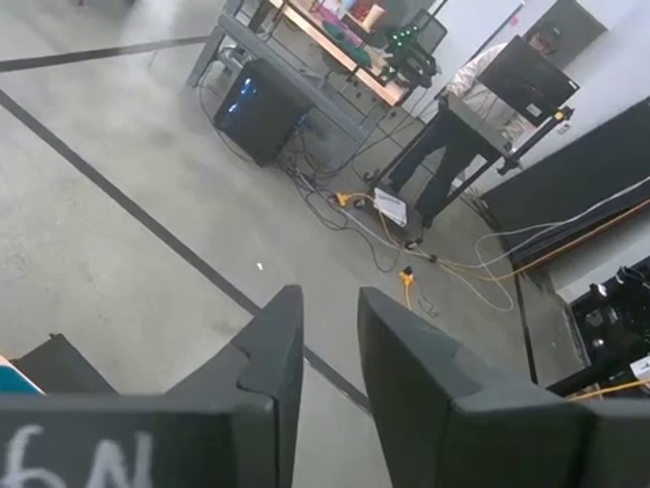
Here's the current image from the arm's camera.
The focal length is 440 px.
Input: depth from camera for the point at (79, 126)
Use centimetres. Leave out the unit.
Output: 207.3
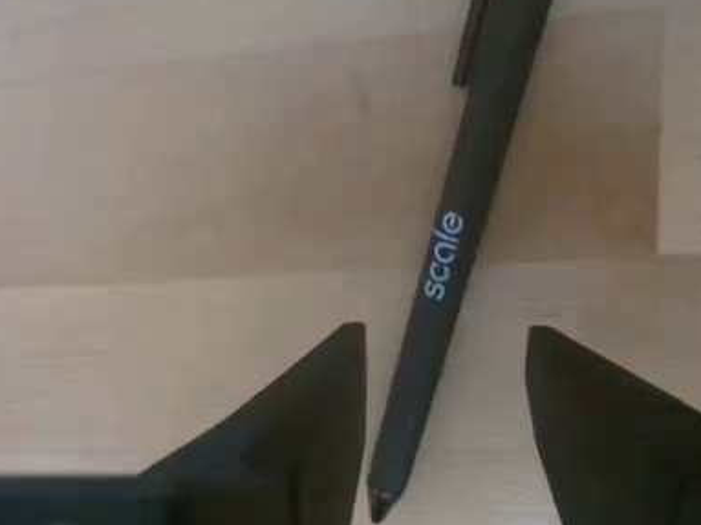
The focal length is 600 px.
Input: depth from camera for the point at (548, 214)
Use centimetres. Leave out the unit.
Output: 12.0
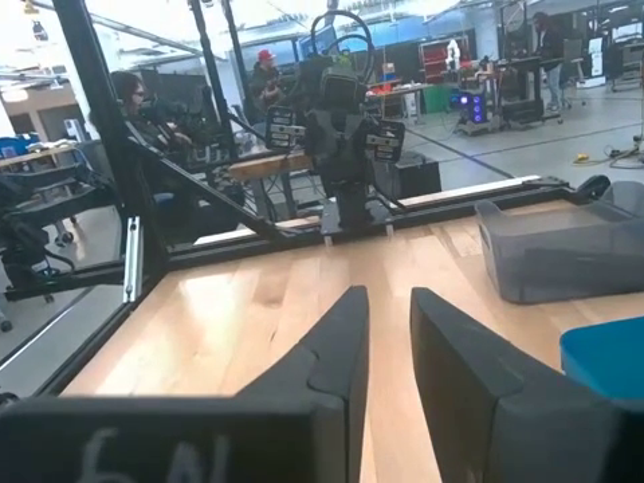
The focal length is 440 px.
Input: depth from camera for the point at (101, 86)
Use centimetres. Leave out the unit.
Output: 70.1
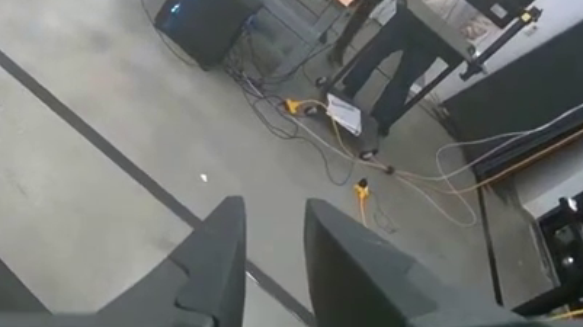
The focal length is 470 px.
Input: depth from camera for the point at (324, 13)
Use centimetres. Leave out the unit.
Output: 292.3
